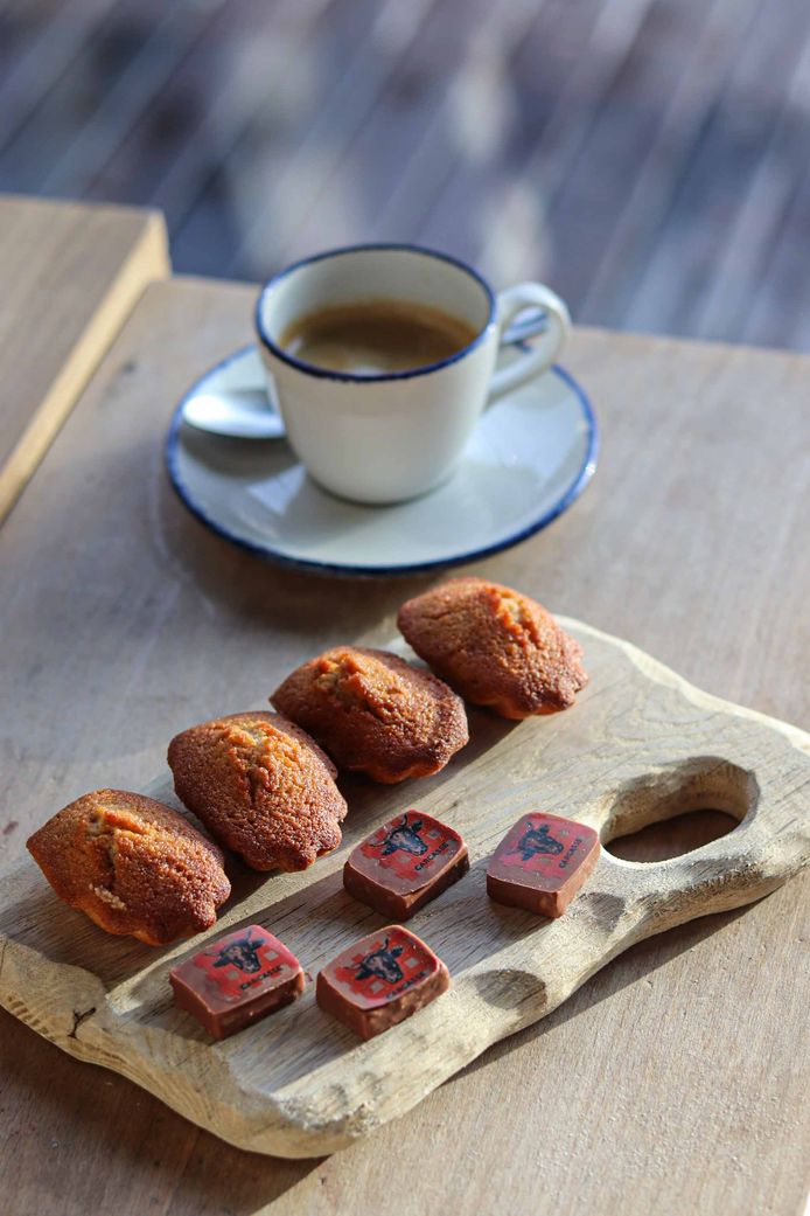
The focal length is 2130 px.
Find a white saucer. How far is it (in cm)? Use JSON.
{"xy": [403, 535], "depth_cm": 65.2}
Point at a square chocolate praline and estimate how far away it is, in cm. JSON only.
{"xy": [237, 980], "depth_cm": 50.3}
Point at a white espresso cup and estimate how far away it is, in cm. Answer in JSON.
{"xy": [407, 403], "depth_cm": 63.5}
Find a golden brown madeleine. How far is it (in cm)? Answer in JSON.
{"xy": [132, 867], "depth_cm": 52.0}
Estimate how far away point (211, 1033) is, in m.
0.502
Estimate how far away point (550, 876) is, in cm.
52.5
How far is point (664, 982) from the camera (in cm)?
53.1
